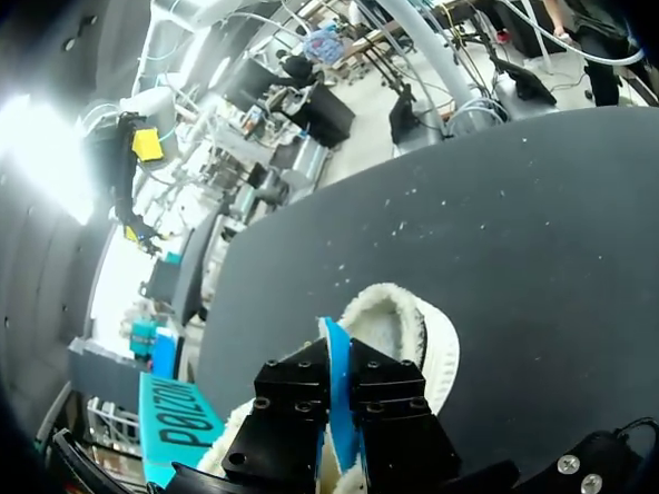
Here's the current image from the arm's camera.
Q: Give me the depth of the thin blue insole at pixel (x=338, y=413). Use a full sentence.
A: Along the camera's viewing axis, the thin blue insole at pixel (x=338, y=413) is 3in out.
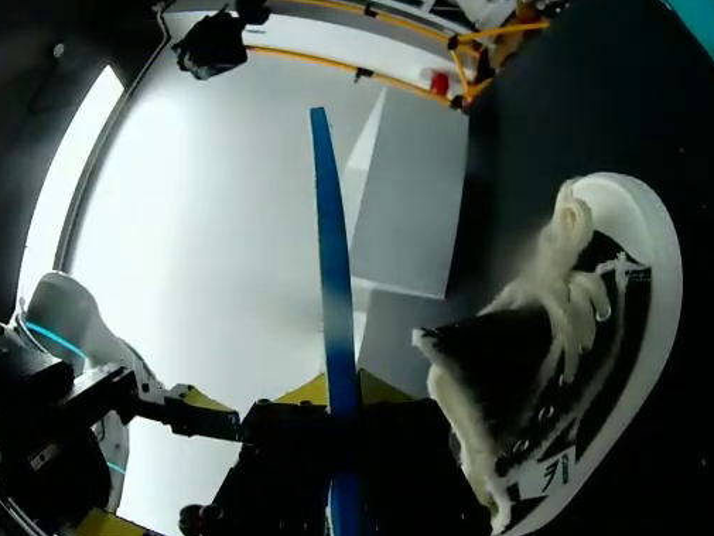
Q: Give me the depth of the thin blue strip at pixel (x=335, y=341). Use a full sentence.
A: Along the camera's viewing axis, the thin blue strip at pixel (x=335, y=341) is 4in out.
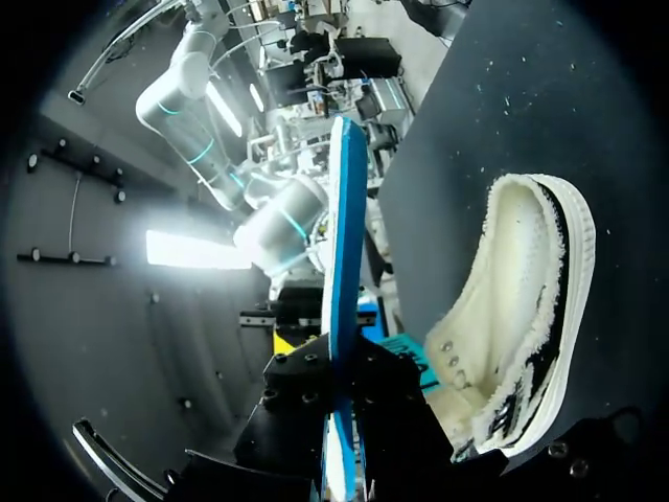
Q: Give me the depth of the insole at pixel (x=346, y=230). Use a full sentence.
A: Along the camera's viewing axis, the insole at pixel (x=346, y=230) is 3in out.
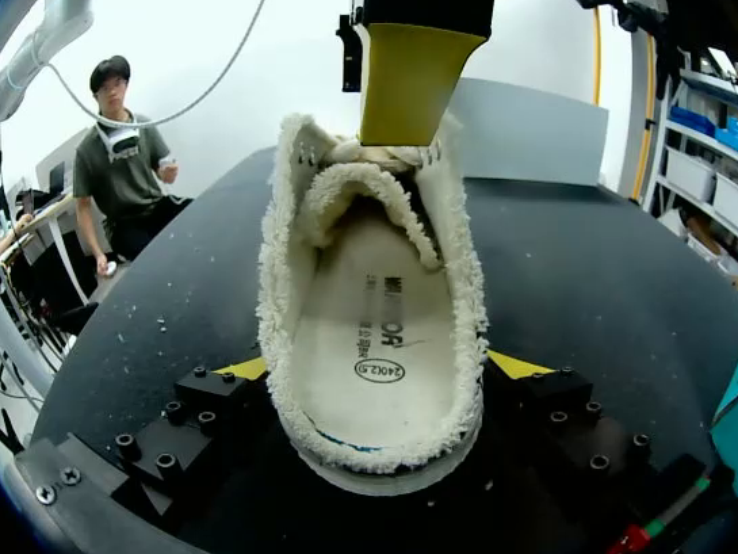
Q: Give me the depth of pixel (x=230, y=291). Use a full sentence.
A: Along the camera's viewing axis, pixel (x=230, y=291) is 7in out.
